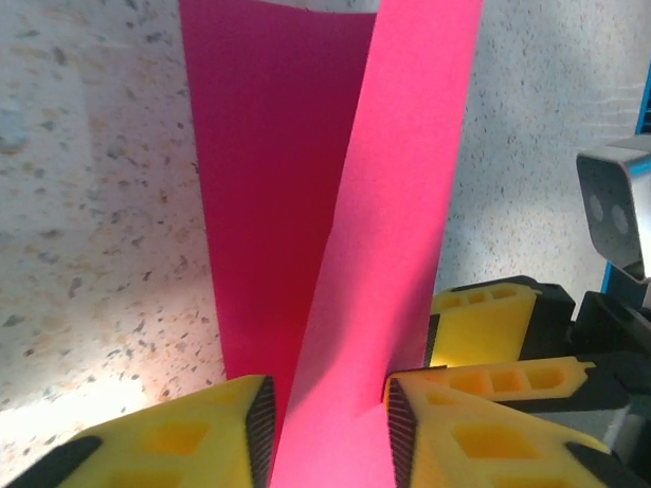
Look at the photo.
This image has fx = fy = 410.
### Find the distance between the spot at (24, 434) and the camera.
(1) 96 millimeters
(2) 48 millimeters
1

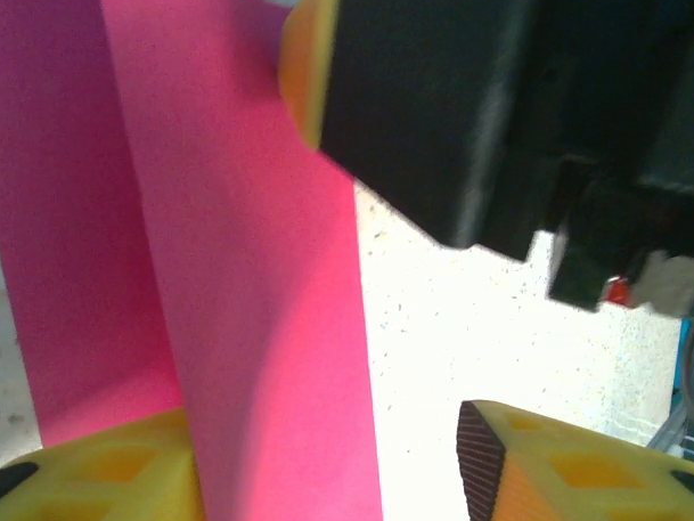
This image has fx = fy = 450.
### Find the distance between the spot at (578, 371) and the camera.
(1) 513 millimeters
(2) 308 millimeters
2

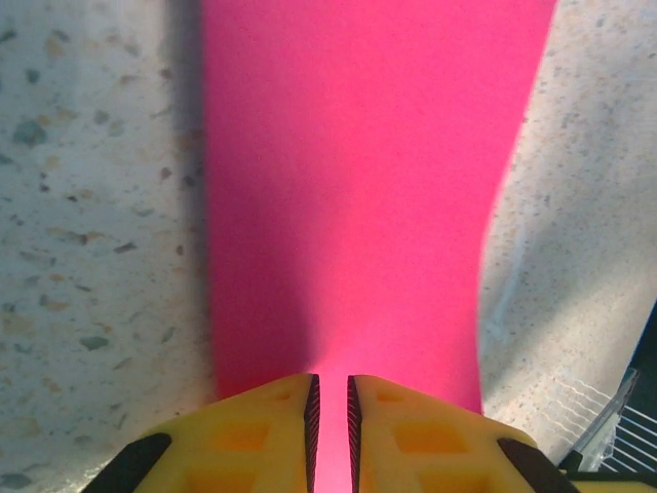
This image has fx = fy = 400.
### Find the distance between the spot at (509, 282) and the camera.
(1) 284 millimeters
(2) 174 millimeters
2

